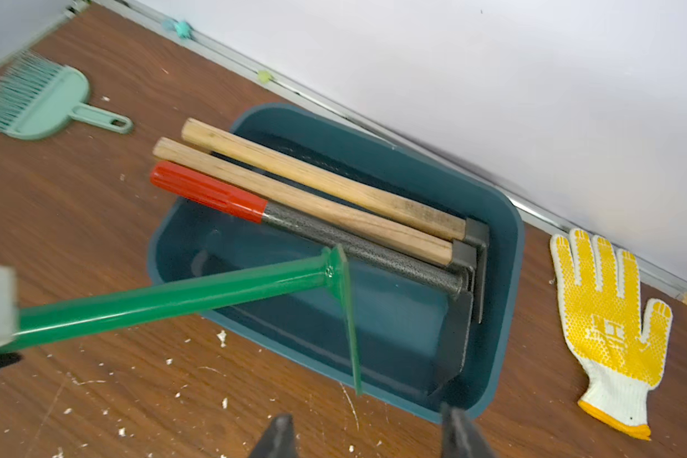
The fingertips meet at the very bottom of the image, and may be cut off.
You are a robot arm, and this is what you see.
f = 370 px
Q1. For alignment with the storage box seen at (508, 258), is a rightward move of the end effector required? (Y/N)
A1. Y

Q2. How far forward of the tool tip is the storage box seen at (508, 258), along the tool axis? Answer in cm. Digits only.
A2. 28.8

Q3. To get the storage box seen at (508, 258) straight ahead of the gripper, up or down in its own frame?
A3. down

